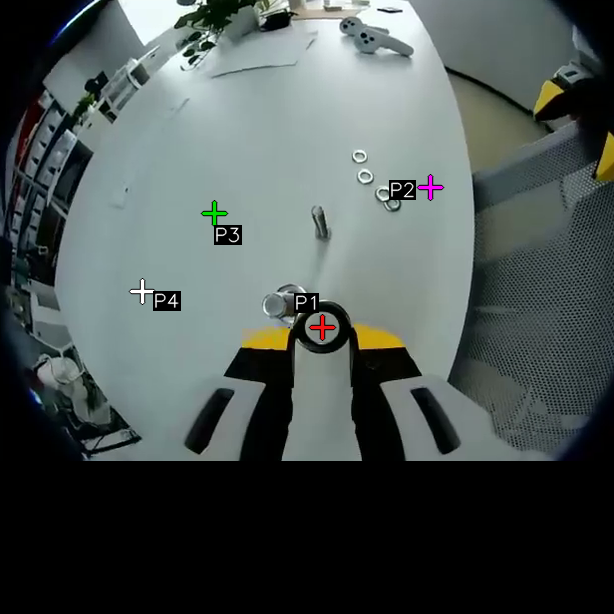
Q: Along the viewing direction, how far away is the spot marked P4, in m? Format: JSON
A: {"value_m": 0.237}
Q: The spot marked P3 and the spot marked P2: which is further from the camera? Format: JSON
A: {"value": "spot marked P3"}
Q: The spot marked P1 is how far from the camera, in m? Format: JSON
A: {"value_m": 0.191}
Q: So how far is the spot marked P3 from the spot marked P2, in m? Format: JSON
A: {"value_m": 0.267}
